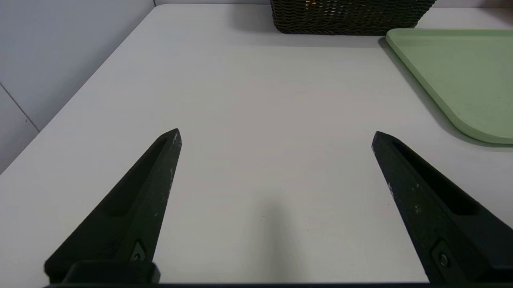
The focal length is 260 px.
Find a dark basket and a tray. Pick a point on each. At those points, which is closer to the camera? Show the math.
Dark basket: at (348, 18), depth ≈ 41.0 cm
Tray: at (460, 72), depth ≈ 34.7 cm
Comparison: 34.7 < 41.0
Answer: tray
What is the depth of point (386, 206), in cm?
20.1
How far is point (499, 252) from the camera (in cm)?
6.3
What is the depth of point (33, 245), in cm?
17.7
